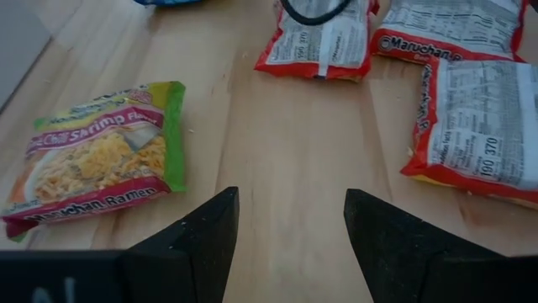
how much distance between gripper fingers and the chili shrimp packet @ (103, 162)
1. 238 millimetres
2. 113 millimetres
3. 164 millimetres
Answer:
3
